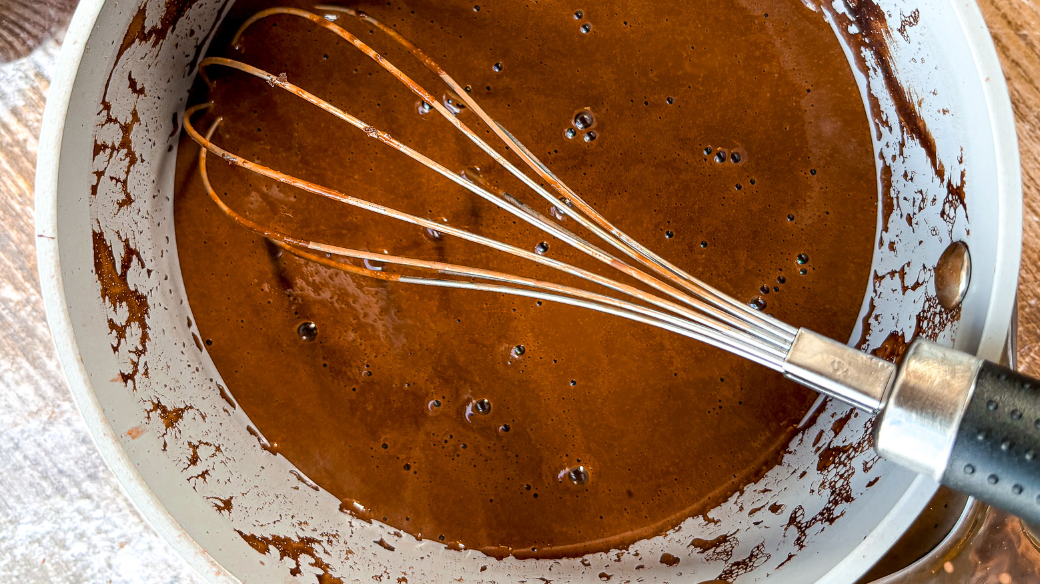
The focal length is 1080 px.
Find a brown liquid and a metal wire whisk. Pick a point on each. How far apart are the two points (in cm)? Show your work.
Brown liquid: at (640, 168), depth ≈ 23.3 cm
Metal wire whisk: at (534, 179), depth ≈ 23.4 cm
Offset in the image plane ≈ 2.3 cm
Depth offset = 23.4 - 23.3 = 0.1 cm
Distance = √(offset in the image plane² + depth offset²) = √(2.3² + 0.1²) = 2.3 cm
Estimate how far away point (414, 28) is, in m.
0.233
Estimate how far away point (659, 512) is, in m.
0.233
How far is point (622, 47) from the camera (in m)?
0.231
